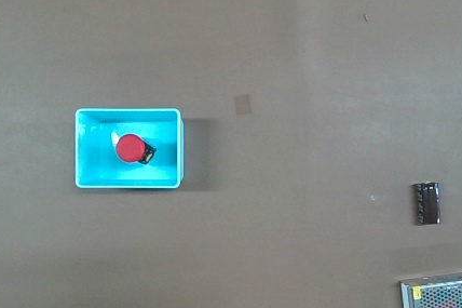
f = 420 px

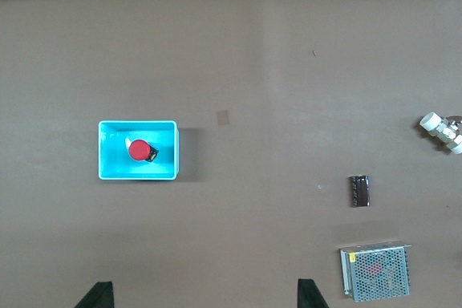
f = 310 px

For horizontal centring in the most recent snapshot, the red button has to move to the right.
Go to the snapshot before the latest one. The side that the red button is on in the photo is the left.
